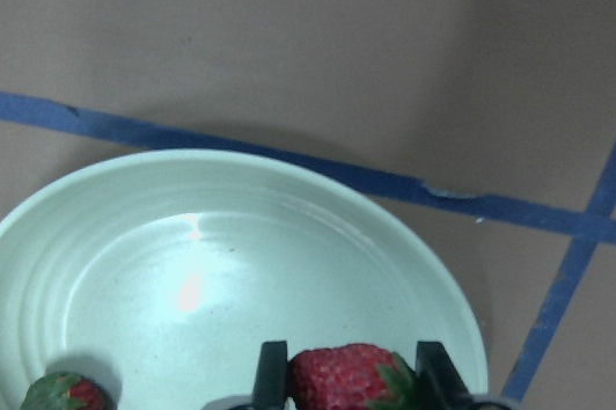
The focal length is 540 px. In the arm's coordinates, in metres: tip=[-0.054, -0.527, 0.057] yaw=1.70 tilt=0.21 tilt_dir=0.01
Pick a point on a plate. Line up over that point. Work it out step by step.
Plate: at (225, 302)
Where the gripper would land: (354, 373)
Gap right in the picture ≈ -0.048 m
Gap up in the picture ≈ -0.005 m (as if seen from straight overhead; perspective puts the point's pixel above the landing spot)
Picture right, in the arm's axes = (cos(yaw), sin(yaw)) = (cos(1.70), sin(1.70)) = (-0.129, 0.992)
Picture up, in the arm's axes = (-sin(yaw), cos(yaw)) = (-0.992, -0.129)
Move = gap right × picture right + gap up × picture up = -0.048 × (-0.129, 0.992) + (-0.005) × (-0.992, -0.129) = (0.011, -0.047) m
New position = tip + move = (-0.054, -0.527) + (0.011, -0.047) = (-0.043, -0.574) m
Distance to move = √(0.011² + (-0.047)²) = 0.048 m
Lined up before moving (within 0.02 m)? 0.048 ≥ 0.02, so no
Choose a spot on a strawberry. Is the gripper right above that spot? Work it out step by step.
Strawberry: at (353, 403)
Where the gripper would land: (354, 373)
Gap right in the picture ≈ -0.001 m
Gap up in the picture ≈ 0.009 m (as if seen from straight overhead; perspective puts the point's pixel below the landing spot)
Picture right, in the arm's axes = (cos(yaw), sin(yaw)) = (cos(1.70), sin(1.70)) = (-0.129, 0.992)
Picture up, in the arm's axes = (-sin(yaw), cos(yaw)) = (-0.992, -0.129)
Move = gap right × picture right + gap up × picture up = -0.001 × (-0.129, 0.992) + 0.009 × (-0.992, -0.129) = (-0.009, -0.002) m
New position = tip + move = (-0.054, -0.527) + (-0.009, -0.002) = (-0.063, -0.529) m
Distance to move = √((-0.009)² + (-0.002)²) = 0.009 m
Lined up (within 0.02 m)? 0.009 < 0.02, so yes
